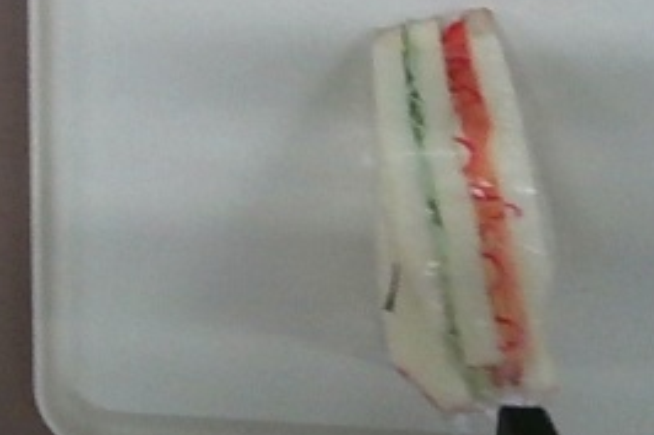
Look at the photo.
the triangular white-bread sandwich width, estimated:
5.6 centimeters
